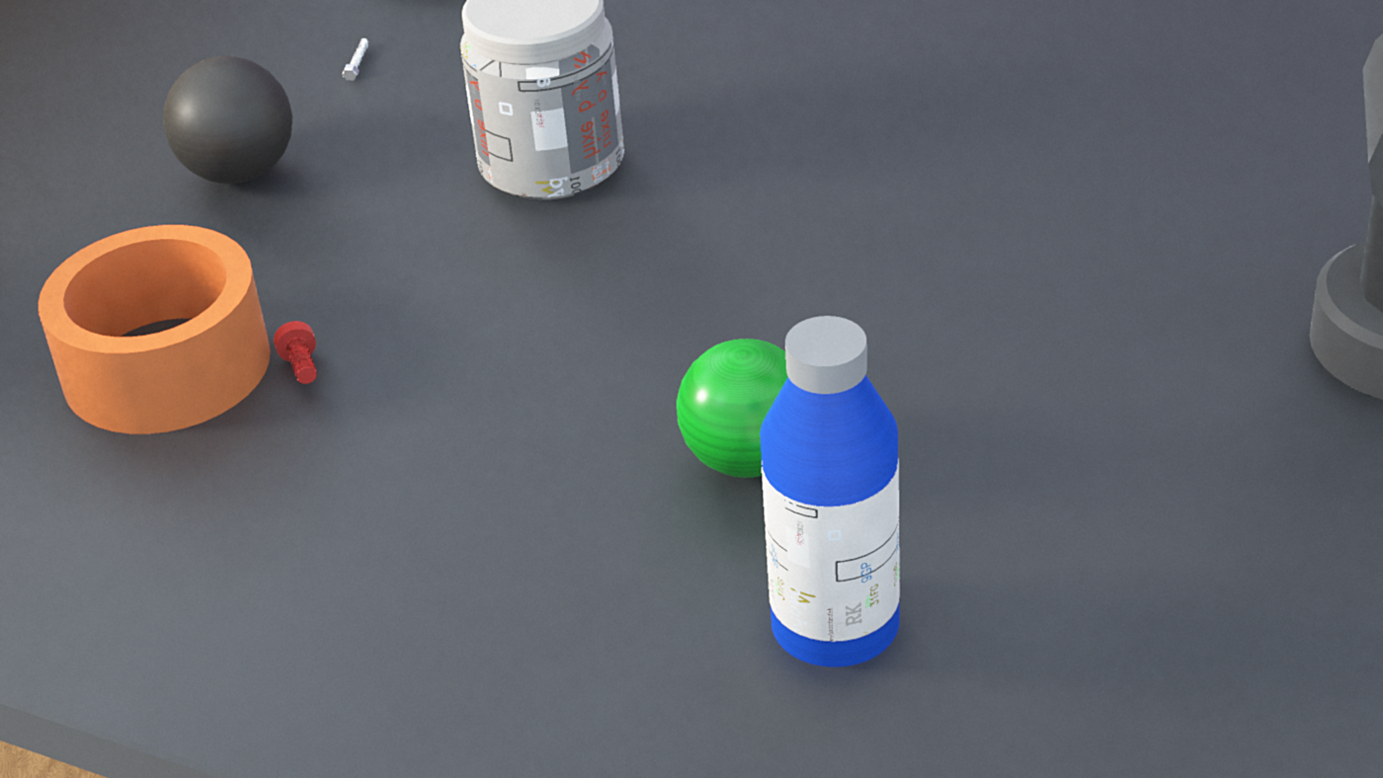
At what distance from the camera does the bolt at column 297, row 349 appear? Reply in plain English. About 107.7cm from the camera.
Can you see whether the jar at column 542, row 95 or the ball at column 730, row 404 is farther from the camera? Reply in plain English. Probably the jar.
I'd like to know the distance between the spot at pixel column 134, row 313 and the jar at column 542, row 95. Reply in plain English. About 22.7cm apart.
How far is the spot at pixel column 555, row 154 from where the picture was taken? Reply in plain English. I'd say 116.0cm.
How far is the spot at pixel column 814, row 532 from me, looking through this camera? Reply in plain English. About 87.1cm from the camera.
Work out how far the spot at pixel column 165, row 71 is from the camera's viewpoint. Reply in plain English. I'd estimate 130.9cm.
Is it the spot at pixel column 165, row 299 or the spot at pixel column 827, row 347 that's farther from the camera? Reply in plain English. It's the spot at pixel column 165, row 299.
